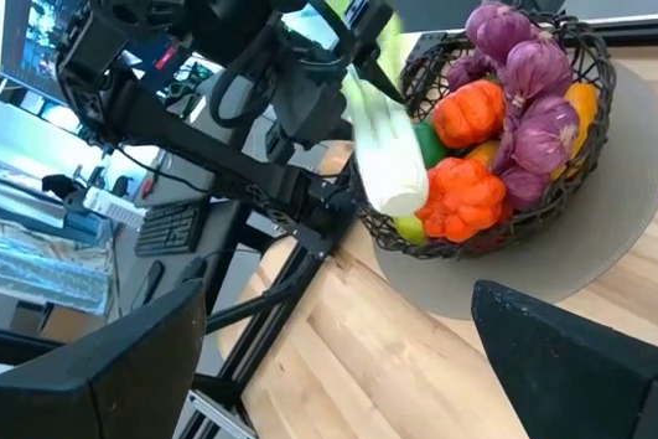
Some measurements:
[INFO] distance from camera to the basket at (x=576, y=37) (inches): 16
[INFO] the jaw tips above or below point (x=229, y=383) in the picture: above
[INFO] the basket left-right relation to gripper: right
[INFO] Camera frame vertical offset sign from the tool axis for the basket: up
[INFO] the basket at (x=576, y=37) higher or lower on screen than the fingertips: higher
